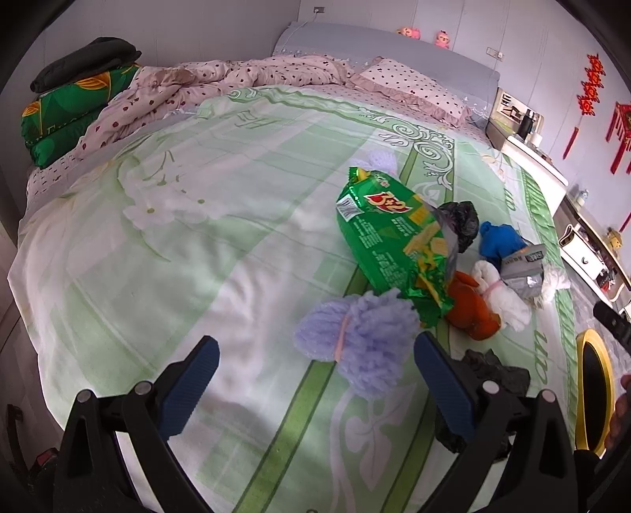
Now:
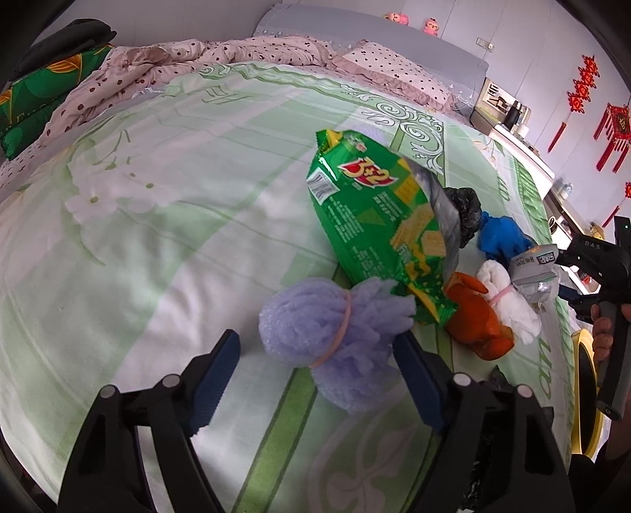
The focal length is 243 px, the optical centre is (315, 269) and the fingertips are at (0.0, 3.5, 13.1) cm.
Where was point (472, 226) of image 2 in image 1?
[470, 234]
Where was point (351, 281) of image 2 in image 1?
[367, 278]
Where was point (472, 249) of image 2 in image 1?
[471, 253]
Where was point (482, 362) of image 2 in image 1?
[475, 342]
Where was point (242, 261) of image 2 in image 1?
[283, 261]
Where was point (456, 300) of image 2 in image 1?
[454, 296]
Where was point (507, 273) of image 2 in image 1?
[496, 269]
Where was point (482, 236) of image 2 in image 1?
[483, 243]
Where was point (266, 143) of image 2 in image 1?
[296, 166]
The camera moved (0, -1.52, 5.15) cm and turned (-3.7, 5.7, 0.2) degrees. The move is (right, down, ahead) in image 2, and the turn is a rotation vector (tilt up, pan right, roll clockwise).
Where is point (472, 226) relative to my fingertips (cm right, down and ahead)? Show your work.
Same point in image 1: (470, 234)
Lens distortion: noticeable, but triangulation still works here
Corrected for the turn = (470, 234) rotated by (3.7, -5.7, -0.2) degrees = (439, 220)
Disparity in x = 439 - 472 = -33 px
Pixels from centre = 439 - 315 = 124 px
Depth = (focal length * move right - pixels from centre * move ahead) / disparity = (243 * 0 - 124 * 5.15) / (-33) = (0 - 638.6) / (-33) = -638.6 / (-33) = 19.4 cm
Right of the camera ≈ 14.9 cm
Down from the camera ≈ -4.0 cm
Offset = (right, down, depth) - fingertips = (14.9, -4.0, 19.4) - (0.0, 3.5, 13.1) = (14.9, -7.5, 6.3) cm
Between the fingers? no
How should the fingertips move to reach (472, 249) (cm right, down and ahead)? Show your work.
Same point in image 1: (471, 253)
Lens distortion: too large to triangulate
Estimated depth ≈ 23.3 cm
Right of the camera ≈ 17.7 cm
Down from the camera ≈ -2.3 cm
Offset = (right, down, depth) - fingertips = (17.7, -2.3, 23.3) - (0.0, 3.5, 13.1) = (17.7, -5.8, 10.2) cm
Between the fingers? no
